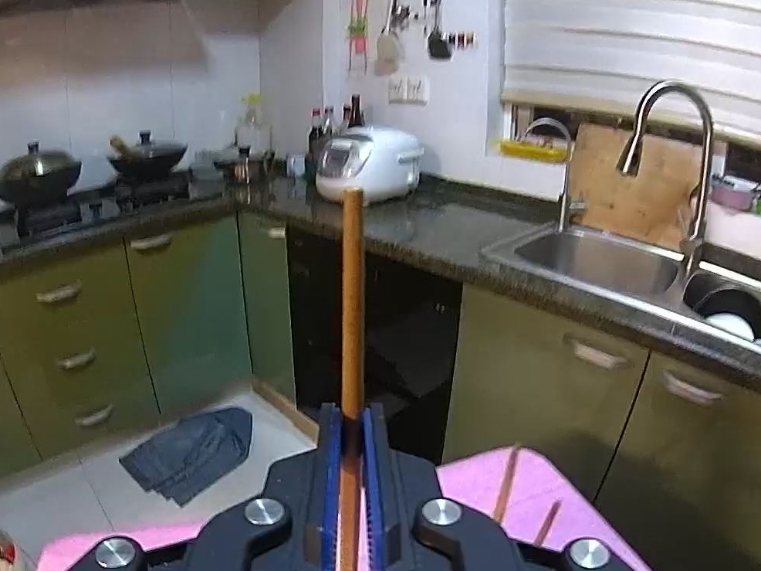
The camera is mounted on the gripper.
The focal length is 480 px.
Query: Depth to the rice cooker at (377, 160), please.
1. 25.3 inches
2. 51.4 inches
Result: 2
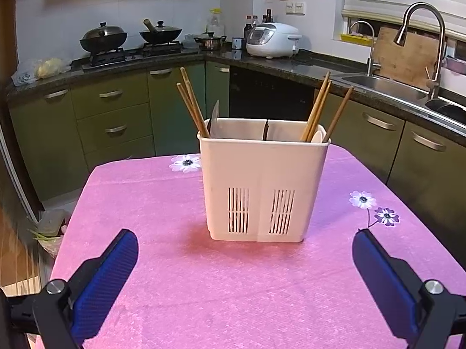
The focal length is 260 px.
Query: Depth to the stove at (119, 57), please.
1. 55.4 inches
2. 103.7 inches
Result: 1
